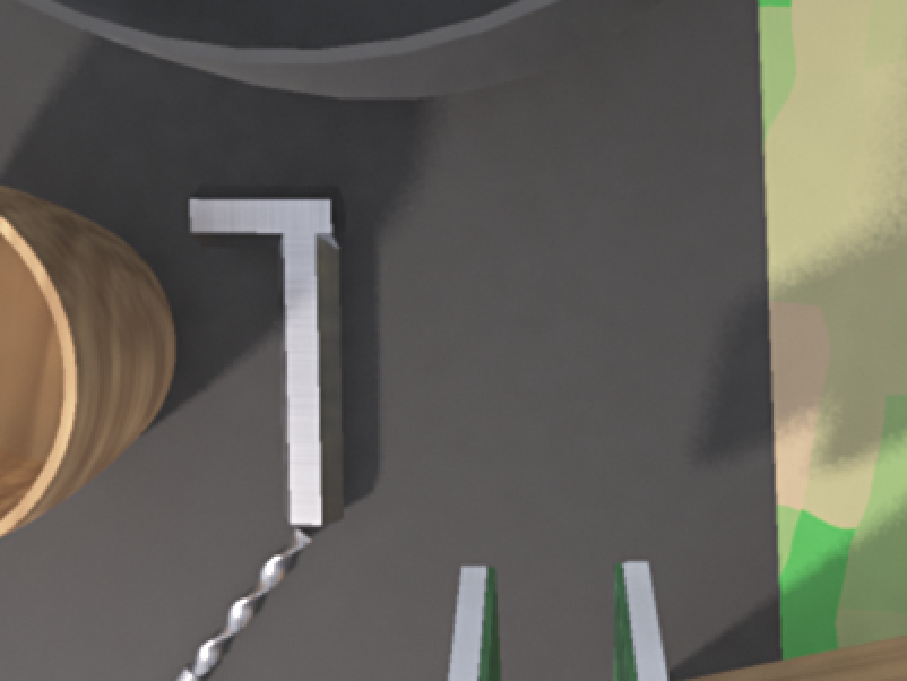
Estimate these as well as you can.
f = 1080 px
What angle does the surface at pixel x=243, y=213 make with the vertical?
90°
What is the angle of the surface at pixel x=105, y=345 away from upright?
3°
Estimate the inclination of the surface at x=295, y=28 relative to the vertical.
90°
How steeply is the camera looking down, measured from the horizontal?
79°
